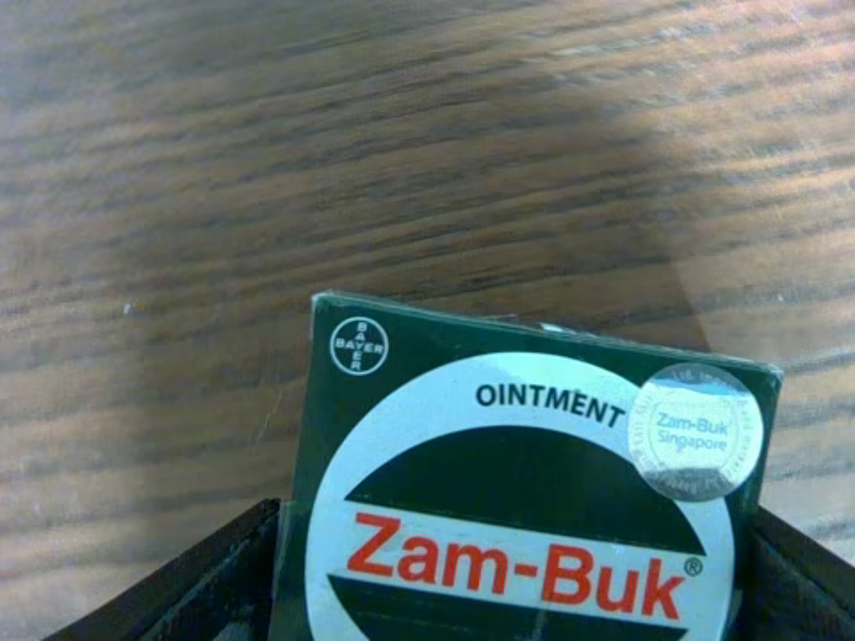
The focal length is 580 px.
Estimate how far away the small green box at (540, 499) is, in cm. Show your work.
True span ≈ 5.8 cm
Edges: (297, 464), (748, 530)
Span in pixels = sqrt((748 - 297)^2 + (530 - 464)^2) = 456 px
Distance from the camera = focal length * true span / span in pixels = 580 * 5.8 / 456 = 7.4 cm
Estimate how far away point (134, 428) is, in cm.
10.3
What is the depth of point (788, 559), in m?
0.07
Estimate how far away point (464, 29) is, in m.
0.10
